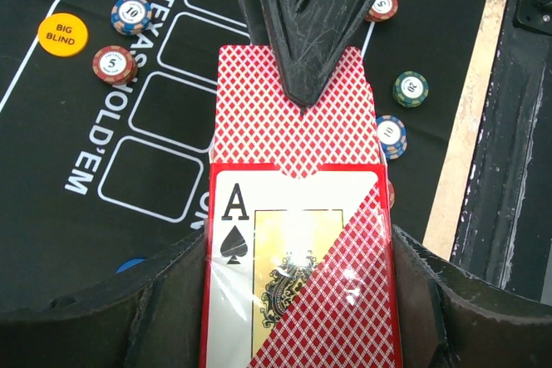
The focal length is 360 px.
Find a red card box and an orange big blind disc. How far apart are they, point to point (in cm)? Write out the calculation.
Red card box: at (301, 285), depth ≈ 11.5 cm
Orange big blind disc: at (61, 34), depth ≈ 38.6 cm
Offset in the image plane ≈ 33.6 cm
Depth offset = 38.6 - 11.5 = 27.1 cm
Distance = √(offset in the image plane² + depth offset²) = √(33.6² + 27.1²) = 43.2 cm
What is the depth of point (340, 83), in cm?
13.9
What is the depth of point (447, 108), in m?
0.429
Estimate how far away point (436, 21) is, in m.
0.447
